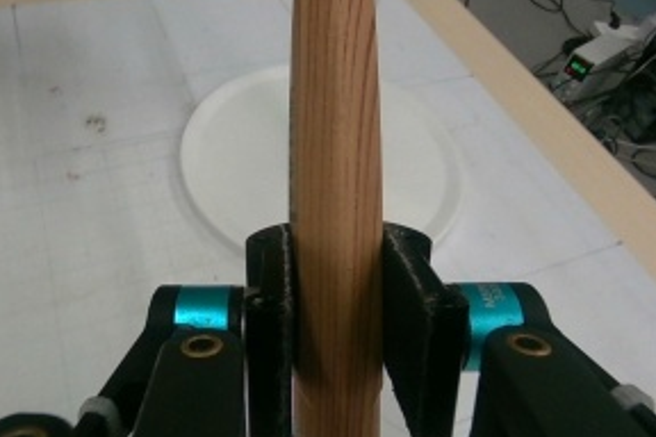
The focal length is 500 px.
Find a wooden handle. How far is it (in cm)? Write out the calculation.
Location: (333, 112)
Opposite edges: (294, 228), (381, 228)
Apparent size = 381 - 294 = 87 px
Real size ~ 1.6 cm
Depth = focal length * real size / apparent size = 500 * 1.6 / 87 = 9.2 cm
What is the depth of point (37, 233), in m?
0.31
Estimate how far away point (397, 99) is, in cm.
40.8
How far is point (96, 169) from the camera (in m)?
0.35
